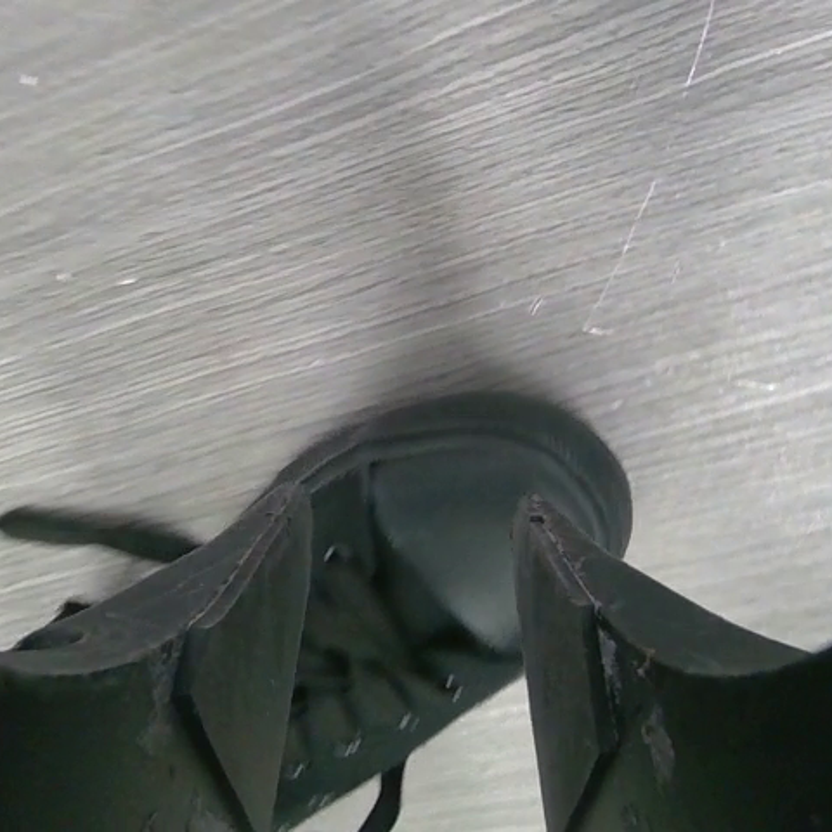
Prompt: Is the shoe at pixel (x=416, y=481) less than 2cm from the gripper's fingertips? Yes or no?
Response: No

